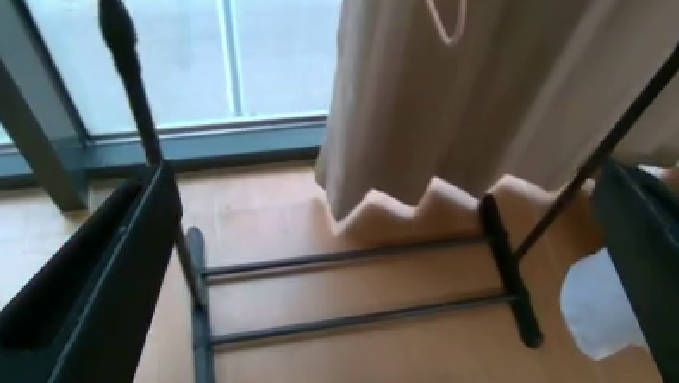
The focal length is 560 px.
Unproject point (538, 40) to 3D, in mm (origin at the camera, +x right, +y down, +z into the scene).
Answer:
(368, -280, 1043)

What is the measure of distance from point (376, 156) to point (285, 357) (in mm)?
496

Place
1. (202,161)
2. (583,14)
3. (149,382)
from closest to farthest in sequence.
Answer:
(583,14), (149,382), (202,161)

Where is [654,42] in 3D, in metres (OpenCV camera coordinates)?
(0.609, -0.289, 1.082)

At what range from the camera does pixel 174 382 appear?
119.6cm

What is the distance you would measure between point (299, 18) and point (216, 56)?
208mm

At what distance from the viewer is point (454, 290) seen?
1374 millimetres

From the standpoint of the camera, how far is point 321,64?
4.419 ft

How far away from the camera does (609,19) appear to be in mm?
1070

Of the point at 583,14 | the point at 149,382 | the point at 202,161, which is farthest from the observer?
the point at 202,161

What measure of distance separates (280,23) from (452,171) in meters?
0.572

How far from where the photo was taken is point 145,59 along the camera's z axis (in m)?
1.243

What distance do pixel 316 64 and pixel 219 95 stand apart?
0.813ft

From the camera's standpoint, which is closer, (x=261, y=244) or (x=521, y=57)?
(x=521, y=57)

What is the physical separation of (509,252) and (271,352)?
0.632m

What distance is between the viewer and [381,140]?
1.241 m

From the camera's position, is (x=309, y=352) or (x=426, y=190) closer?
(x=309, y=352)

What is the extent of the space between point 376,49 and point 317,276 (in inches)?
24.03

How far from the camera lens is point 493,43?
1.071m

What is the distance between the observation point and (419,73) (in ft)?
3.508

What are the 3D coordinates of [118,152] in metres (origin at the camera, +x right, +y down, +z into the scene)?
(-0.552, -0.096, 1.405)

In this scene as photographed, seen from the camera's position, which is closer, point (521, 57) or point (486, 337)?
point (521, 57)

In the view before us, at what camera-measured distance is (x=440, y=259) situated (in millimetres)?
1413
